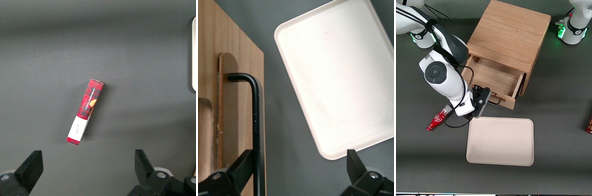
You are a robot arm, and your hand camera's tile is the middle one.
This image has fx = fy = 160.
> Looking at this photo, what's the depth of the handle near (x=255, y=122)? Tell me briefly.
Roughly 14.9 cm.
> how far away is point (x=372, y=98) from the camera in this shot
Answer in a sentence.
It's roughly 38.8 cm from the lens.
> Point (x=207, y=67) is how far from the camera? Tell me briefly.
15.5 cm from the camera.
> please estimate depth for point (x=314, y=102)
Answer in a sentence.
Point (x=314, y=102) sits about 41.4 cm away.
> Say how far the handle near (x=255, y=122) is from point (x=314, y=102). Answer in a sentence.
It comes to 27.9 cm.
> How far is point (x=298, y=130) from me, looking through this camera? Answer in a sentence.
It's 41.8 cm away.
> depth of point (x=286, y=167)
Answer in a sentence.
The camera is 41.7 cm from point (x=286, y=167).
